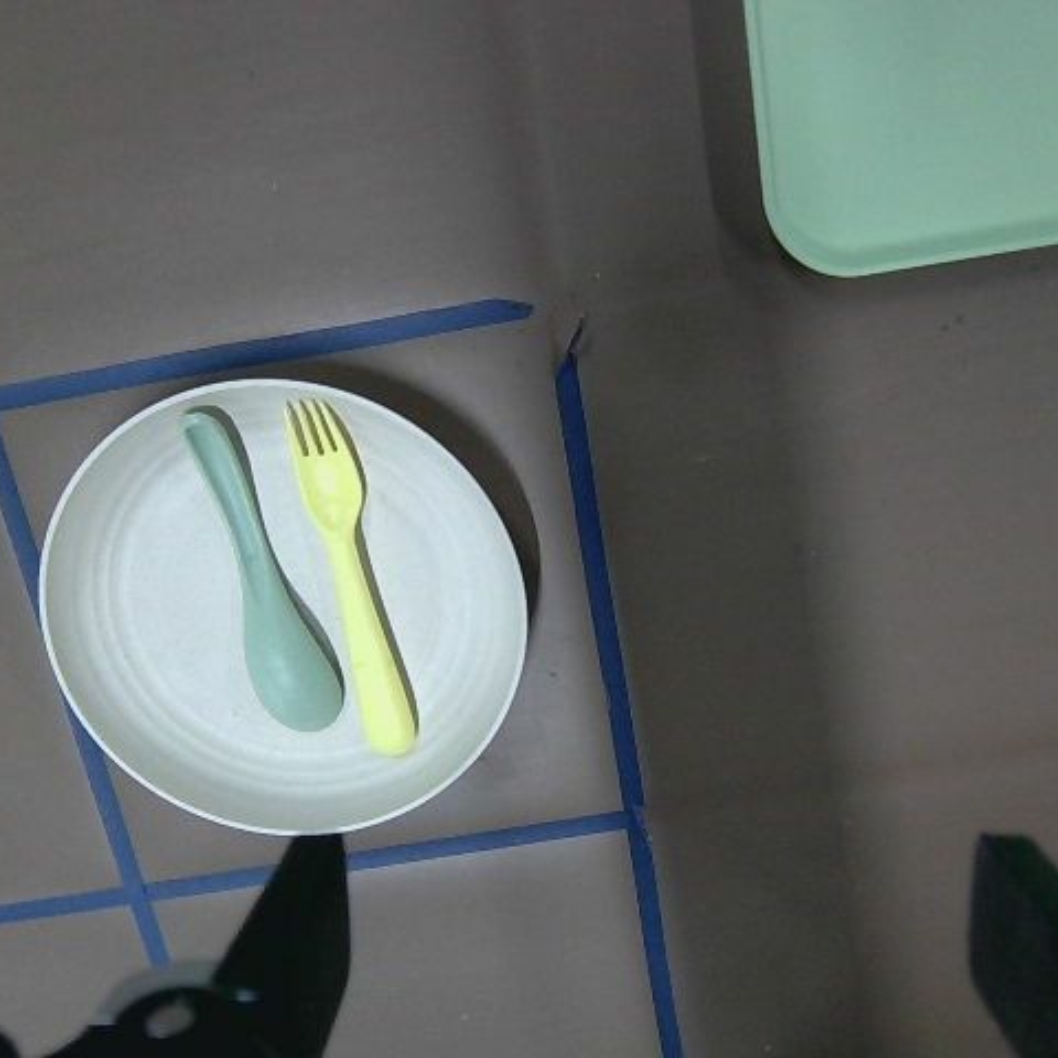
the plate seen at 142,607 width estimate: 198mm
